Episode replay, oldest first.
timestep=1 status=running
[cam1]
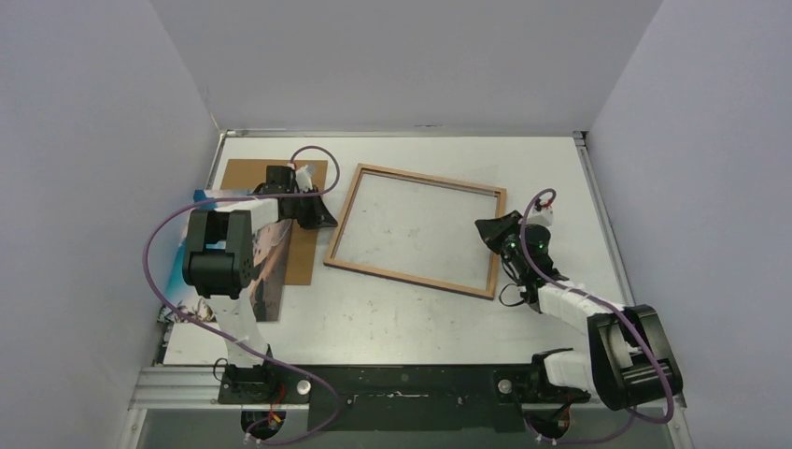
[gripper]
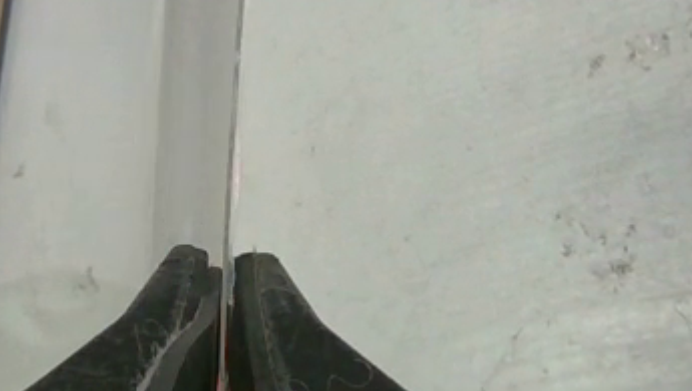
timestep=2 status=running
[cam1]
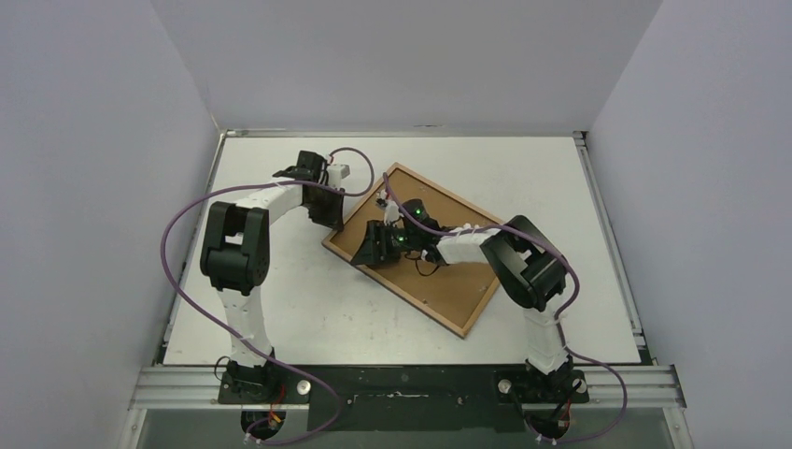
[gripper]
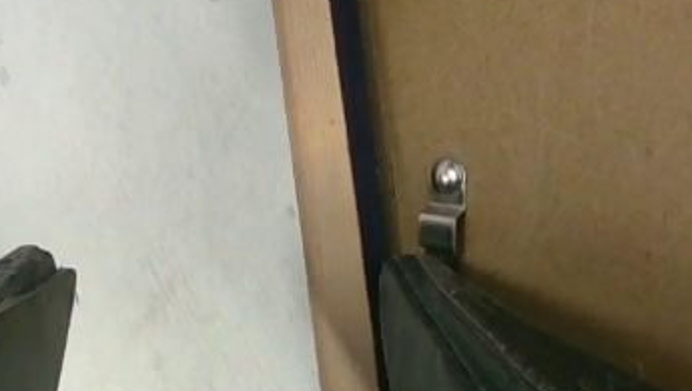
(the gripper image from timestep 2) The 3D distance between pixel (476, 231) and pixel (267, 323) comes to 7 cm.
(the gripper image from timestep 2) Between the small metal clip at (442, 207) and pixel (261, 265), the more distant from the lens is pixel (261, 265).
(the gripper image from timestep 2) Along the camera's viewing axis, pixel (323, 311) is 17 cm out.
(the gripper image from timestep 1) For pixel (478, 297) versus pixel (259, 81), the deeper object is pixel (259, 81).
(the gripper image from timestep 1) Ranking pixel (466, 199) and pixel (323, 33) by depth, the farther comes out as pixel (323, 33).
